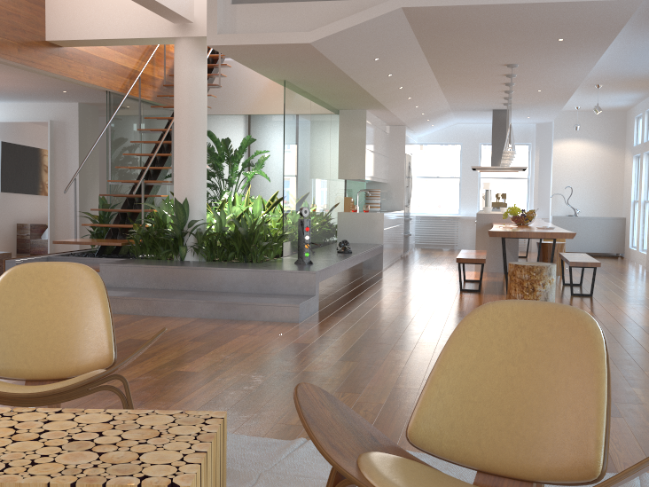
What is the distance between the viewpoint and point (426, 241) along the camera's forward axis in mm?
16055

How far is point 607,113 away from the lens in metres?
14.8

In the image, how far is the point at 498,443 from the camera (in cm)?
217

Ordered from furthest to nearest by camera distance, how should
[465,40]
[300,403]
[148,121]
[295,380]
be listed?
1. [148,121]
2. [465,40]
3. [295,380]
4. [300,403]

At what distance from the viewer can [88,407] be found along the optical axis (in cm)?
380

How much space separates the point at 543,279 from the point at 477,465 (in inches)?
224

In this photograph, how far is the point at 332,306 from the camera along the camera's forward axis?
7417mm

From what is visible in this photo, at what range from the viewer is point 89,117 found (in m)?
11.9

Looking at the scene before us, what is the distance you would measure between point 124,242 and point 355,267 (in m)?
3.60

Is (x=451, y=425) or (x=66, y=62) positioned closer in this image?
(x=451, y=425)

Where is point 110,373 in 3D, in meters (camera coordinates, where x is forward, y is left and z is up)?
(2.89, 0.79, -0.48)

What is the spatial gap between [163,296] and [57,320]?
3.51 m

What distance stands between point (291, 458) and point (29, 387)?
102cm

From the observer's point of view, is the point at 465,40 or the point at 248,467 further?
the point at 465,40

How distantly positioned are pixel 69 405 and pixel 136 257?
15.3 ft

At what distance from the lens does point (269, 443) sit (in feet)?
10.8

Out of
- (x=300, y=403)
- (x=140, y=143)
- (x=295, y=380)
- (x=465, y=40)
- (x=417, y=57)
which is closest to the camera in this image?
(x=300, y=403)

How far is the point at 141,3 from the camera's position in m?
6.99

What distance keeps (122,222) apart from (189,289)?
6.84 feet

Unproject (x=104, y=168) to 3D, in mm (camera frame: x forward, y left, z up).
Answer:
(12910, 3608, 1233)

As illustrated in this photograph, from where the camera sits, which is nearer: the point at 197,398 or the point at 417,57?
the point at 197,398

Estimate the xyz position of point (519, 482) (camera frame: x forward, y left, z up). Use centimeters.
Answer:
(213, -53, -65)

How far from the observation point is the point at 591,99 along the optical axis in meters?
13.1
